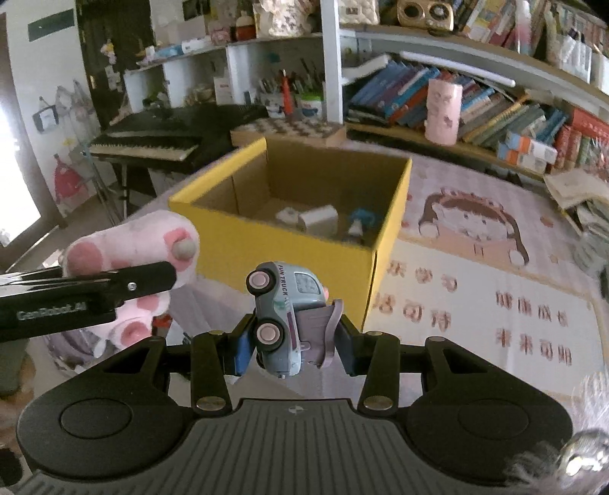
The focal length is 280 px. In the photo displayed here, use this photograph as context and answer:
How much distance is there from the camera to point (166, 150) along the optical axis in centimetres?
77.1

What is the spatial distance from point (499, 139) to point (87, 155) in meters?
1.501

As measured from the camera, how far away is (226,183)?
15.21 inches

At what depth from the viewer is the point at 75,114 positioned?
5.627ft

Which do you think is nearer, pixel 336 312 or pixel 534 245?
pixel 336 312

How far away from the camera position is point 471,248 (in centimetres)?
38.0

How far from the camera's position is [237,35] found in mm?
726

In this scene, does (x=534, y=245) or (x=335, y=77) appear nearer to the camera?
(x=534, y=245)

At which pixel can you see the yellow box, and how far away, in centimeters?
[289, 244], 25.0 centimeters

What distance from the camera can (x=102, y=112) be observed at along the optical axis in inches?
72.22

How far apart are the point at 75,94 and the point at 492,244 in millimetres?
2874

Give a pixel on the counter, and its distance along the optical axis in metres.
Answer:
(476, 289), 0.321 metres

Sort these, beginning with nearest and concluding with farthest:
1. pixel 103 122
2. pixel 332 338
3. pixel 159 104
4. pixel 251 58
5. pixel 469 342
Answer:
1. pixel 332 338
2. pixel 469 342
3. pixel 251 58
4. pixel 159 104
5. pixel 103 122

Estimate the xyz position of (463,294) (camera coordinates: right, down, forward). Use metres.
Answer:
(0.220, 0.054, 0.317)

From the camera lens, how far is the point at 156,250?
167 millimetres

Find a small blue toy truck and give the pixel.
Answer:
[284,316]

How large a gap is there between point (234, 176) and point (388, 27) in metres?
0.545

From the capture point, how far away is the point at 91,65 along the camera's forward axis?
5.041 feet

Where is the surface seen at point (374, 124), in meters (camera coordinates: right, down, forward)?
(0.226, -0.358, 0.715)

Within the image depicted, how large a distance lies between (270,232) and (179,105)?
1210 mm
